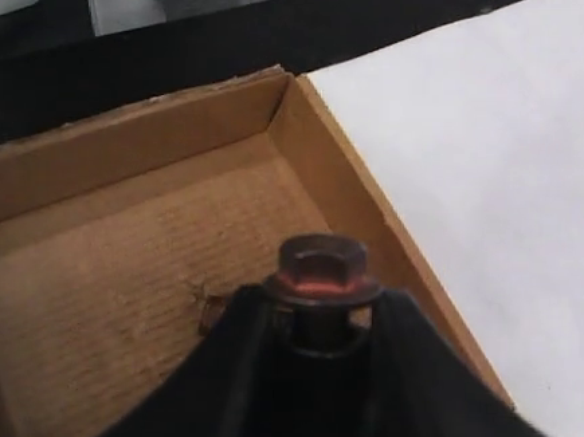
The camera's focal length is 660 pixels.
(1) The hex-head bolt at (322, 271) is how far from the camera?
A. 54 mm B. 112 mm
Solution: B
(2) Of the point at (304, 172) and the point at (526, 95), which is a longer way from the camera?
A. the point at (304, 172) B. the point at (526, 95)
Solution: B
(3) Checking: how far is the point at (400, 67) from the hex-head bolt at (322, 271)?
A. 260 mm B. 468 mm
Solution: A
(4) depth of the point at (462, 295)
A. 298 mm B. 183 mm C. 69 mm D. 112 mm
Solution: A
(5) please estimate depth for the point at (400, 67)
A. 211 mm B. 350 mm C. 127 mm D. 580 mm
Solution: B
